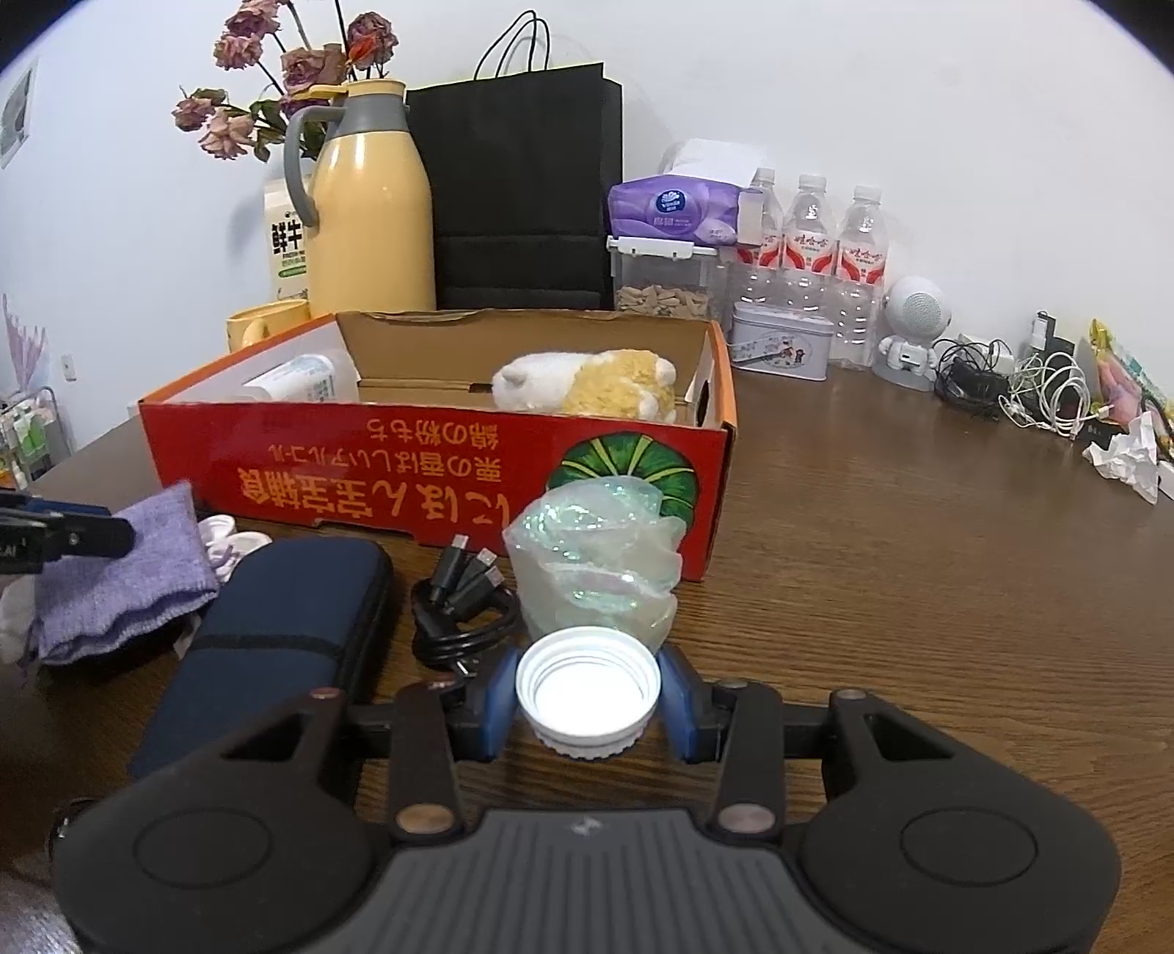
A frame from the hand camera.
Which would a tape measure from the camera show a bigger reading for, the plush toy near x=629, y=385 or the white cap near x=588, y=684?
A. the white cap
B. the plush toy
B

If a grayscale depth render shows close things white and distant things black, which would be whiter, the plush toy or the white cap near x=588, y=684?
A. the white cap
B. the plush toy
A

